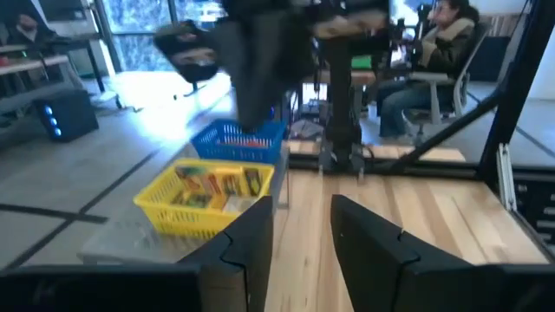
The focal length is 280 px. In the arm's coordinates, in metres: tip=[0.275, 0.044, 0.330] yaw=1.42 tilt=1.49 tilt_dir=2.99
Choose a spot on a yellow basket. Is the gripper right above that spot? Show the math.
Yellow basket: pixel (176, 219)
Spot straight below the gripper: below the image
Error right in the image: about -0.152 m
Error up in the image: about 0.207 m
Image right, in the arm's axes = (cos(yaw), sin(yaw)) = (cos(1.42), sin(1.42)) = (0.150, 0.989)
Image up, in the arm's axes = (-sin(yaw), cos(yaw)) = (-0.989, 0.150)
Move = error right * image right + error up * image up = -0.152 * (0.150, 0.989) + 0.207 * (-0.989, 0.150) = (-0.228, -0.119) m
Target = tip + move = (0.275, 0.044) + (-0.228, -0.119) = (0.047, -0.075) m
Distance to move = sqrt((-0.228)^2 + (-0.119)^2) = 0.257 m
Lined up (within 0.02 m)? 0.257 >= 0.02, so no
